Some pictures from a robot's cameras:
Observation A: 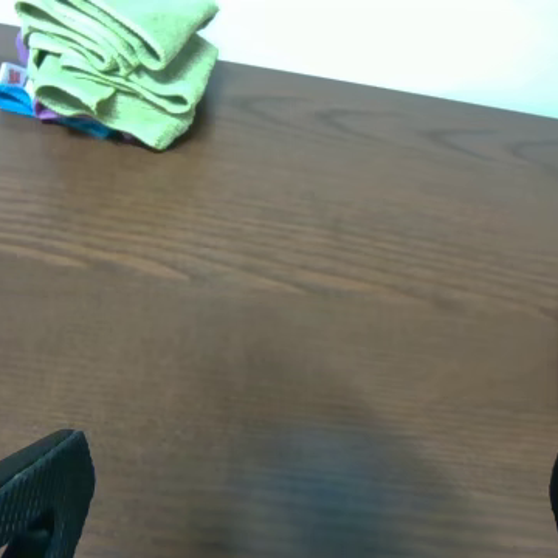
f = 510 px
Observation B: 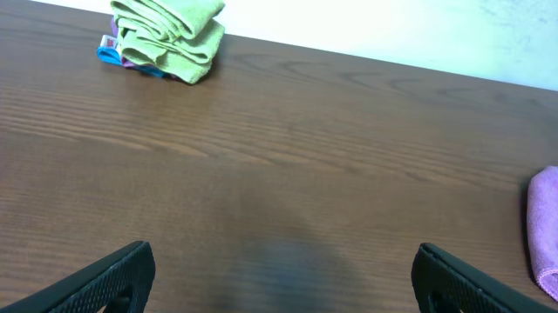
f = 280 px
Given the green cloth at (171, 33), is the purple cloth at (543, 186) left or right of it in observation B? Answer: right
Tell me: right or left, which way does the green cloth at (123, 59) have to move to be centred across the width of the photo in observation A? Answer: right
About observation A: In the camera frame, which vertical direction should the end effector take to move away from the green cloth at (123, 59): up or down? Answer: down
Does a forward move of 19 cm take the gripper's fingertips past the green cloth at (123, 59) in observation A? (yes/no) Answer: no
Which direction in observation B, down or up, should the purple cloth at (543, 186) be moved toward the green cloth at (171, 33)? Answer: up
